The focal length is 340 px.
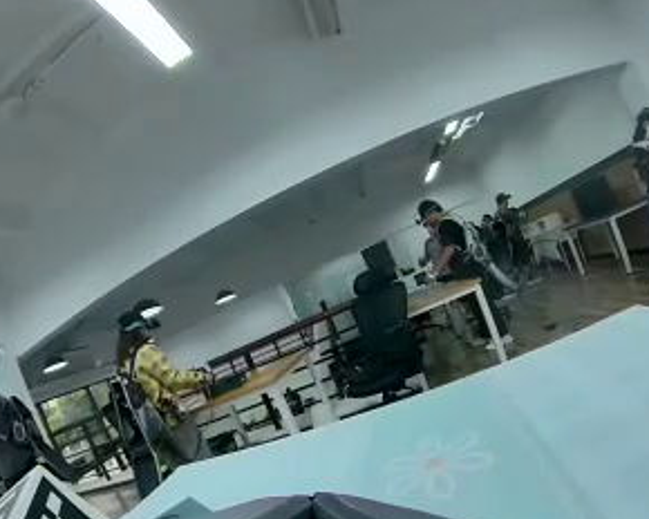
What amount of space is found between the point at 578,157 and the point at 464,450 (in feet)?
16.843

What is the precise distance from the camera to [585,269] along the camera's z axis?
4332 millimetres

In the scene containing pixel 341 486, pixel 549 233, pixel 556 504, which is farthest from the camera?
pixel 549 233

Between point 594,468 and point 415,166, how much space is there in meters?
5.447

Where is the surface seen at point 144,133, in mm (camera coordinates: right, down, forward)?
(-1875, -1393, 3334)

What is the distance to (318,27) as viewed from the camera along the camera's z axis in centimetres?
299.5

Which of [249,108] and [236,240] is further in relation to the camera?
[236,240]

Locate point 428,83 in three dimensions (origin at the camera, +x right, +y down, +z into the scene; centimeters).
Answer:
(93.1, -162.2, 295.3)

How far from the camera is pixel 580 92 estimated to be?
346.8 cm

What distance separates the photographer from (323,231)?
4.993 meters

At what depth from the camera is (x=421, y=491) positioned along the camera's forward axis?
0.339 meters

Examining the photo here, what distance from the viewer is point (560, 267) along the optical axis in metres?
5.020

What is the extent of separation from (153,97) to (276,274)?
8.804 ft

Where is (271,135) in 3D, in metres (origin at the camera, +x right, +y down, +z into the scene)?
(-0.483, -1.169, 3.143)

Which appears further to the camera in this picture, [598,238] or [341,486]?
[598,238]

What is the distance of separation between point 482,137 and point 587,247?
96.02 inches

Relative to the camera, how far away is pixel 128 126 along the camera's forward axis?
132.77 inches

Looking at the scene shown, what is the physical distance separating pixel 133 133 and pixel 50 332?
2577 millimetres

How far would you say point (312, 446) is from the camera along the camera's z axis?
24.58 inches

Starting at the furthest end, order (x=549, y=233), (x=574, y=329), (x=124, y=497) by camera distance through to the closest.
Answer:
(x=549, y=233), (x=124, y=497), (x=574, y=329)

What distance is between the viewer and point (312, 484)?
0.464 metres

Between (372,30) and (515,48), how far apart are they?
135.4 cm
